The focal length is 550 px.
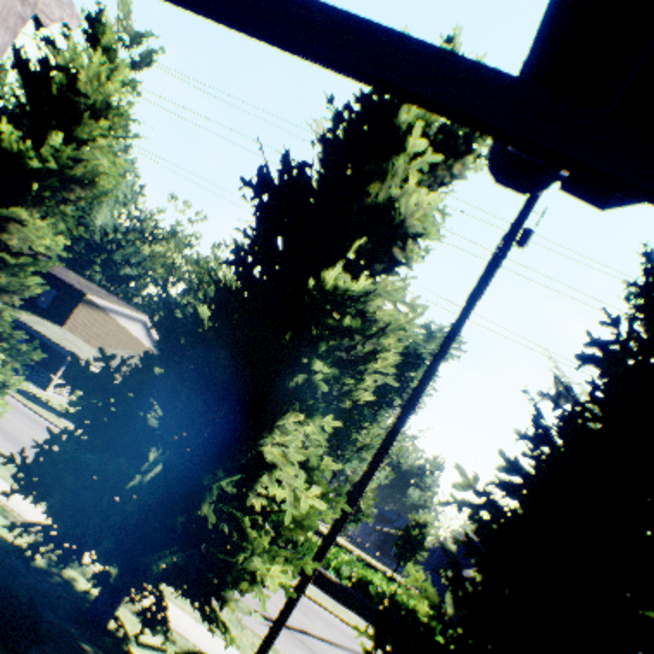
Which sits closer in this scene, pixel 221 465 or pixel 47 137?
pixel 221 465

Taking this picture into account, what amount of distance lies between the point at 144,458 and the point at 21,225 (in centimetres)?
524

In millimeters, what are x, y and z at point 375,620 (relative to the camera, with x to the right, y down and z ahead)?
(656, 3932, 7065)

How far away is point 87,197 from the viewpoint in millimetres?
10146

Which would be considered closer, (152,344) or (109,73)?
(109,73)

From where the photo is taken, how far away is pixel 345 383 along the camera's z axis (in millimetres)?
7799

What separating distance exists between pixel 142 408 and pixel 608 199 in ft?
22.5

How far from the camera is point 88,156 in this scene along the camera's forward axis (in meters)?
9.70

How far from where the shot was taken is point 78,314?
39164mm

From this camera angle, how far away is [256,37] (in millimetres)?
1875

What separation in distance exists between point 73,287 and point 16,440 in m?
25.7

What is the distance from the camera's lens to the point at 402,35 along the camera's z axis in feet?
5.90

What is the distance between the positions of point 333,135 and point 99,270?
63.0 metres

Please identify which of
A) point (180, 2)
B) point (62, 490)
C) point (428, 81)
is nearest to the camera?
point (428, 81)

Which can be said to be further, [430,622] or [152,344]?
[152,344]

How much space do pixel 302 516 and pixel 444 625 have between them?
2704 mm

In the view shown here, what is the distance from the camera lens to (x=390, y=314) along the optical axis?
832 cm

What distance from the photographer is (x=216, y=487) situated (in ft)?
20.6

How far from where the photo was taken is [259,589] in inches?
265

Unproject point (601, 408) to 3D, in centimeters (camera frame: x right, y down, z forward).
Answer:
(373, 117, 806)

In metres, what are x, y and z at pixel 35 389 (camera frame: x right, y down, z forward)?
(-17.11, 3.61, 30.40)

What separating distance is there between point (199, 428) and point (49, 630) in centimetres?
331

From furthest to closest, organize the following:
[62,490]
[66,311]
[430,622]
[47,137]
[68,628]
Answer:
[66,311] → [47,137] → [430,622] → [62,490] → [68,628]
